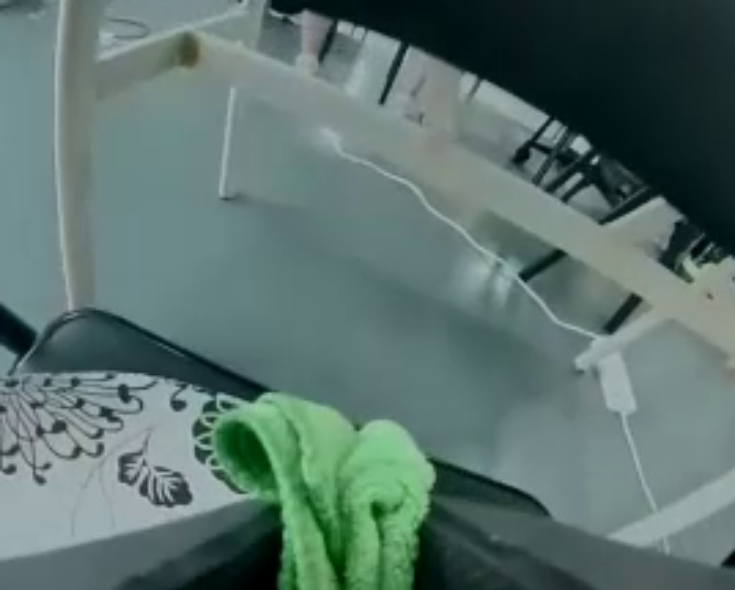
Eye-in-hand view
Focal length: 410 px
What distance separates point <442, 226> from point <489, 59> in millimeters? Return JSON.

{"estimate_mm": 1084}

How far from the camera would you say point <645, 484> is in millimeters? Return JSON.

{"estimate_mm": 851}

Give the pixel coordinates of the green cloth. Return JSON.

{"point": [335, 561]}

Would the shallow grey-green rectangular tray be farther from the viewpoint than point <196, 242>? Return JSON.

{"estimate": null}

